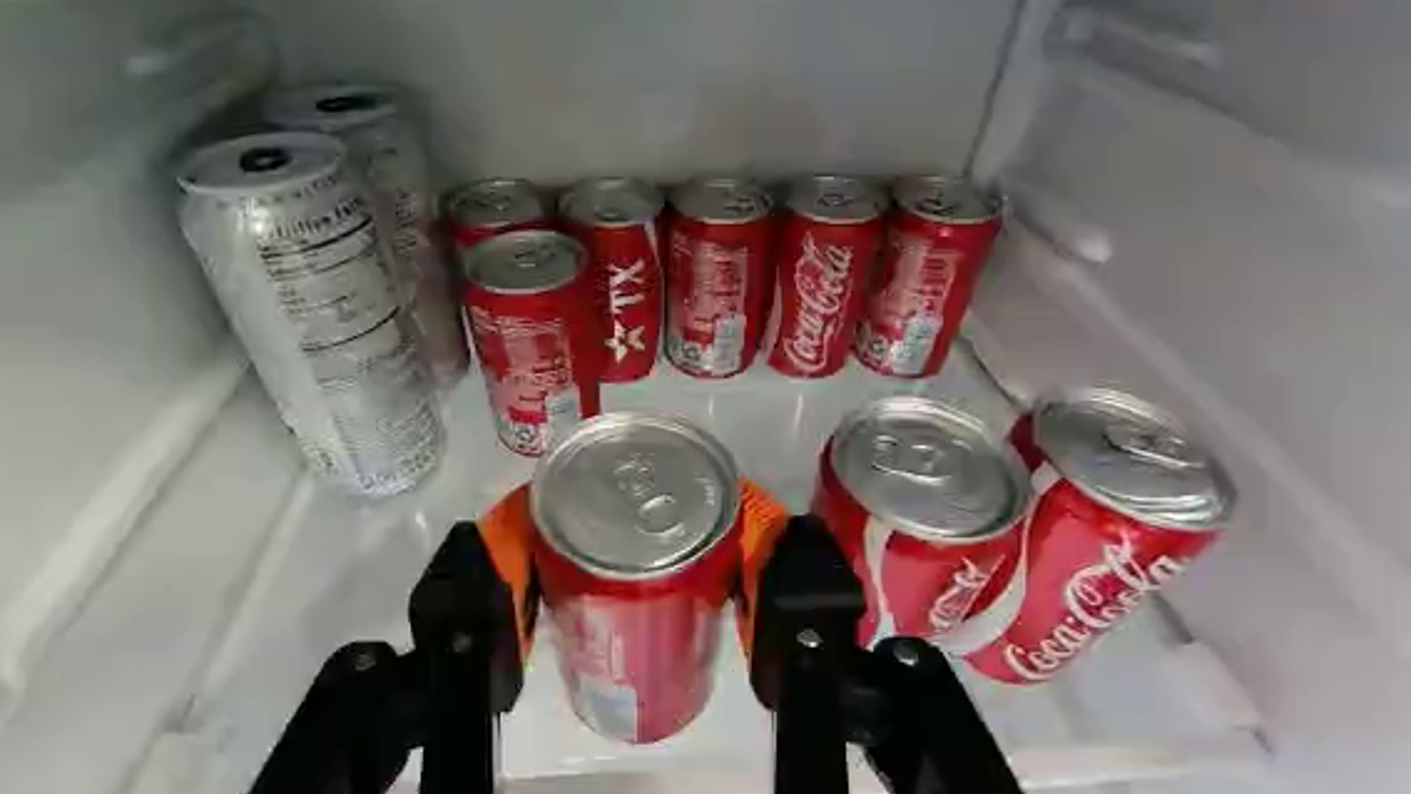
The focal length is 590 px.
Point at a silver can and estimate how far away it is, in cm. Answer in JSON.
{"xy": [279, 222], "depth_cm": 20.1}
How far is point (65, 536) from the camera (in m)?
0.17
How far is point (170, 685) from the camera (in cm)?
21.0
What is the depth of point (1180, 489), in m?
0.16
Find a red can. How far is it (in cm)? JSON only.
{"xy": [640, 491], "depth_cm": 13.3}
